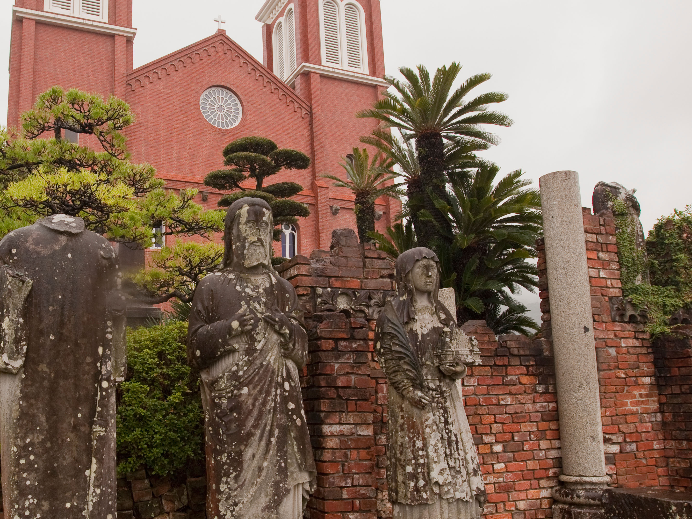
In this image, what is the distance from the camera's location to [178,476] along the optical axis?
4.71 meters

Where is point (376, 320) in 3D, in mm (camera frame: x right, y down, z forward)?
(217, 494, 4998)

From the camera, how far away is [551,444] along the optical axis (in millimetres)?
6559

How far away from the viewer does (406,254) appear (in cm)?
500

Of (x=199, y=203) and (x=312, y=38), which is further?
(x=312, y=38)

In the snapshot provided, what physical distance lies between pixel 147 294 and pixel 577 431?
7.19 metres

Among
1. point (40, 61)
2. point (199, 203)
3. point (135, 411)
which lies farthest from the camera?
point (40, 61)

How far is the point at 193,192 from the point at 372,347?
243 inches

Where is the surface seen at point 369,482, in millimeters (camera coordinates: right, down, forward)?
(175, 1778, 4825)

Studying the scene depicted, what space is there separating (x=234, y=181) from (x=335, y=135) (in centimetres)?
1018

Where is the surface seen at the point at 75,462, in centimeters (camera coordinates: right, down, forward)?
(-154, 116, 318)

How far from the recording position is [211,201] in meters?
22.9

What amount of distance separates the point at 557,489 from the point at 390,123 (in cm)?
966

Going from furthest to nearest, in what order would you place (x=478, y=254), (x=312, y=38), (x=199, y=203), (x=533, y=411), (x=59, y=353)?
(x=312, y=38) > (x=199, y=203) > (x=478, y=254) > (x=533, y=411) > (x=59, y=353)

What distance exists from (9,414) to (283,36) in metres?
31.6

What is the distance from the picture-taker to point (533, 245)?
1242 centimetres

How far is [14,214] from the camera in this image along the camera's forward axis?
8494 mm

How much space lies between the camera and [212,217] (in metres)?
10.4

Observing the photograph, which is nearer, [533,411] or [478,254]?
[533,411]

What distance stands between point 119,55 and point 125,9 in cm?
225

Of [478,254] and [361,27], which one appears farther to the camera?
[361,27]

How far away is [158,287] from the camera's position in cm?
949

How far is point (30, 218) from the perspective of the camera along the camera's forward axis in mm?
8477
